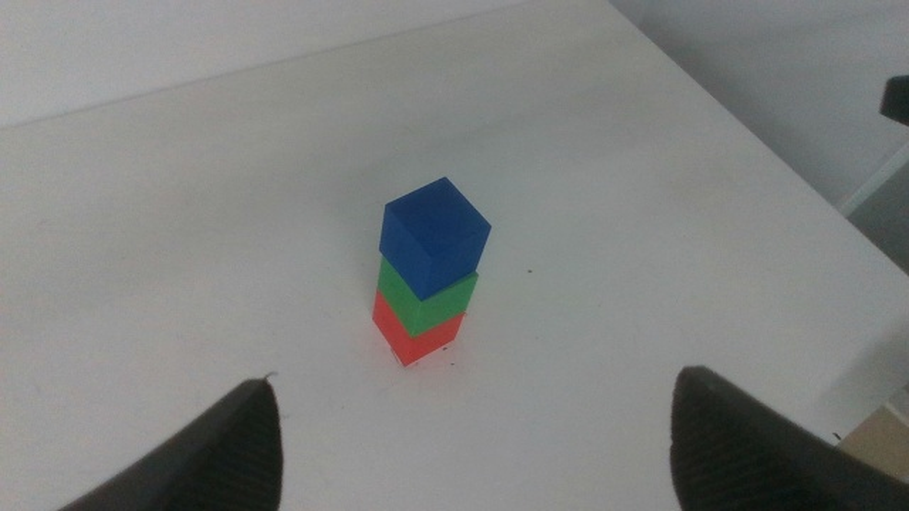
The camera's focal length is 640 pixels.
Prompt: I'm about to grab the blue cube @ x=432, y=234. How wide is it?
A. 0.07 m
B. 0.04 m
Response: A.

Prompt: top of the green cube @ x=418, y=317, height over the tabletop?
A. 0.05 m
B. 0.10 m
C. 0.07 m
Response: B.

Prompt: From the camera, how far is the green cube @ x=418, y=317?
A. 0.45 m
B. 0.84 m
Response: A.

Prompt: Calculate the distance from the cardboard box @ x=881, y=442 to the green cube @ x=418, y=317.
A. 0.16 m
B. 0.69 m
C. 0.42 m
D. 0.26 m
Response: C.

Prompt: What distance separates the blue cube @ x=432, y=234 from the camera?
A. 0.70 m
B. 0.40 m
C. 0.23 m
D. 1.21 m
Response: B.

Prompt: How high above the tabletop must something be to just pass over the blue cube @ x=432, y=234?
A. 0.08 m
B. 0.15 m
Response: B.

